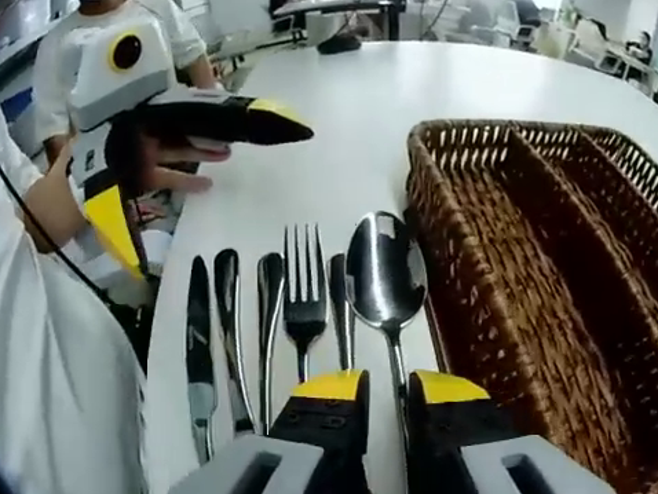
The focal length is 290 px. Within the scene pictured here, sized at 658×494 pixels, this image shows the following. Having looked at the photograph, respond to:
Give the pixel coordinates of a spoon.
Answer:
(384, 277)

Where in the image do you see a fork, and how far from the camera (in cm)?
(303,297), 16.5 cm

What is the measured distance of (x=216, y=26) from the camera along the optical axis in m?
2.605

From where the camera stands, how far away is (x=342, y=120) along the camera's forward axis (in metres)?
0.291

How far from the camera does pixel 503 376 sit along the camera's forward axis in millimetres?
89

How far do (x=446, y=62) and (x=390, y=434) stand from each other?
1.809ft

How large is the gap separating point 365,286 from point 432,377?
6.6cm

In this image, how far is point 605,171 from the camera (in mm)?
150

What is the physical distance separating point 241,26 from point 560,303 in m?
4.029

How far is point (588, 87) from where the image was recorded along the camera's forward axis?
38.0cm

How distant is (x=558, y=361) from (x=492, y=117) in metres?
0.277

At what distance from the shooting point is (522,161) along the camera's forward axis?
0.169 metres

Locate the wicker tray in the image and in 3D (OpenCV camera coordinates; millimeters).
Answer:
(574, 284), at (146, 23, 128)

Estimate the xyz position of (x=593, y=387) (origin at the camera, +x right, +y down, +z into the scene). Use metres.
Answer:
(0.135, 0.077, 0.092)

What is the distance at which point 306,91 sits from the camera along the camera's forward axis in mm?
363

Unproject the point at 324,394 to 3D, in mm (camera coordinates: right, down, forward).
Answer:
(-3, 51, 92)

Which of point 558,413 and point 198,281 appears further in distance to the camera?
point 198,281

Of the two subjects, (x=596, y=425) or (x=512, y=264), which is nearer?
(x=596, y=425)

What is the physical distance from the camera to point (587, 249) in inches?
4.61

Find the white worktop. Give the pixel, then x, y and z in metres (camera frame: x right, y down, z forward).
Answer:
(326, 119), at (-0.006, -0.139, 0.297)

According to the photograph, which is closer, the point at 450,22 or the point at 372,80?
the point at 372,80
